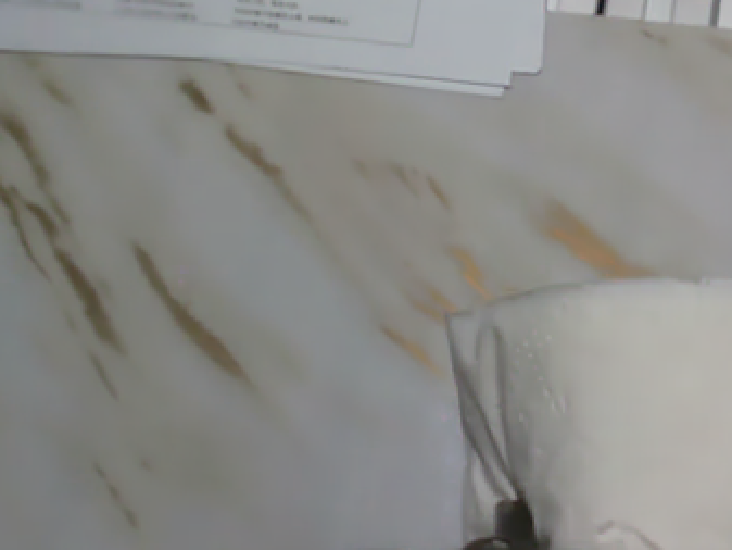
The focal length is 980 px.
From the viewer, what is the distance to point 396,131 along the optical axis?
1.287 feet

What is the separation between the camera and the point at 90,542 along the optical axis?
0.360 metres

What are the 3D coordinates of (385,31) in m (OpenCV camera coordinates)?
(0.008, -0.099, 0.408)

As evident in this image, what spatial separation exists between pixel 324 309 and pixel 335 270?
16mm

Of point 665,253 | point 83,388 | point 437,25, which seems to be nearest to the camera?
point 665,253

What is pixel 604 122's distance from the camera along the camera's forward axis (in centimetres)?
37.8

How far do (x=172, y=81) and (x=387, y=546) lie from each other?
0.207 m

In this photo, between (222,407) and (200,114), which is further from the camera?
(200,114)

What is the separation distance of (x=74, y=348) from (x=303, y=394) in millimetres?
89

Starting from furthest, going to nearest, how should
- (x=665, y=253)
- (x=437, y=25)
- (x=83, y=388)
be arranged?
(x=437, y=25) > (x=83, y=388) > (x=665, y=253)

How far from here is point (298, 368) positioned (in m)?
0.367

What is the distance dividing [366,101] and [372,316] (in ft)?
0.296

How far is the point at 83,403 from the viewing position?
378 millimetres

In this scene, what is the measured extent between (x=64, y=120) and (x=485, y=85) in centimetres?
17.0

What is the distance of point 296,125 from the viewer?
40.0cm

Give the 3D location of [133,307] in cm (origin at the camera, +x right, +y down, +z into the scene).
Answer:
(-8.7, 1.3, 38.7)

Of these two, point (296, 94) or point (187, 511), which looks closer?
point (187, 511)

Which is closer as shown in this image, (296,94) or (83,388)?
(83,388)

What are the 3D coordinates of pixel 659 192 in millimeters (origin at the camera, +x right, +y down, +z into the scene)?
(111, -32, 365)

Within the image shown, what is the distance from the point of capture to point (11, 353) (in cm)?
38.9

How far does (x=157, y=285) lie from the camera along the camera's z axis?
0.388 m

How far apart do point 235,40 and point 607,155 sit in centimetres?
16.0

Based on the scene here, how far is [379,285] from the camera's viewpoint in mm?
372
